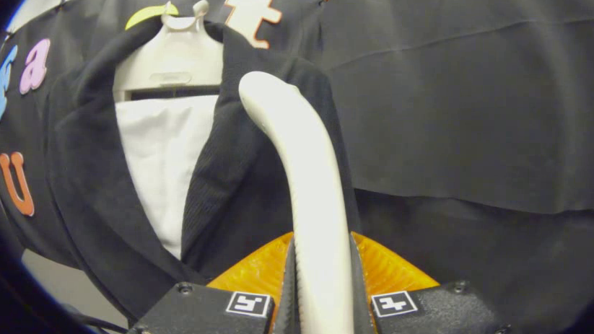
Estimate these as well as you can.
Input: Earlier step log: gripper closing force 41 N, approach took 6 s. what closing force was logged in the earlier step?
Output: 41 N
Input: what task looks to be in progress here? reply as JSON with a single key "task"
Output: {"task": "handling a hanger near a hanging garment"}
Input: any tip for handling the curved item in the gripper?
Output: Grip firmly, avoid twisting it
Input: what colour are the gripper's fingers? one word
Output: Orange
Input: Which of the point at (277, 8) and the point at (173, 22) is at the greater distance from the camera?
Output: the point at (277, 8)
